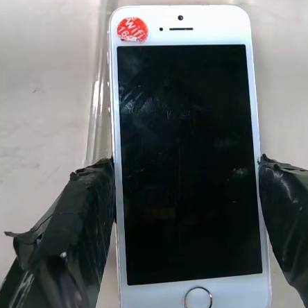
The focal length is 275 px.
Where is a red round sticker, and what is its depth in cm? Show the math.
Position in the image: (129, 28)
Edge pixels: (117, 28), (148, 30)
Size in pixels = √((148 - 117)² + (30 - 28)²) = 31 px
True size ≈ 1.1 cm
Depth = focal length × true size / size in pixels = 275 × 1.1 / 31 = 9.8 cm
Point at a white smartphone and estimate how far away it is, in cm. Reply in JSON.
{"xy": [185, 163], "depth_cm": 9.8}
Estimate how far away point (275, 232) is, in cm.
8.4
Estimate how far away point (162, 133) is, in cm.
9.9
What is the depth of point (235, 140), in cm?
10.1
